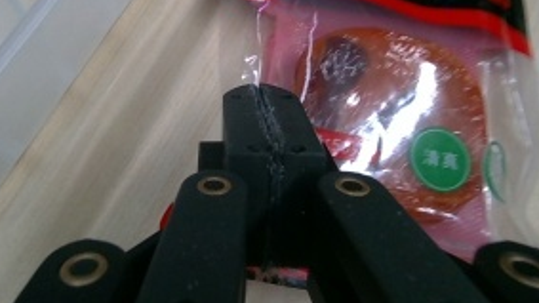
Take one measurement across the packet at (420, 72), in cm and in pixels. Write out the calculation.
Physical size: about 10.7 cm
Edge pixels: (243, 57), (533, 83)
Size in the image = sqrt((533 - 243)^2 + (83 - 57)^2) = 291 px
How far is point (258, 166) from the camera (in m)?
0.07
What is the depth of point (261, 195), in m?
0.08
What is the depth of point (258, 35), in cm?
13.9
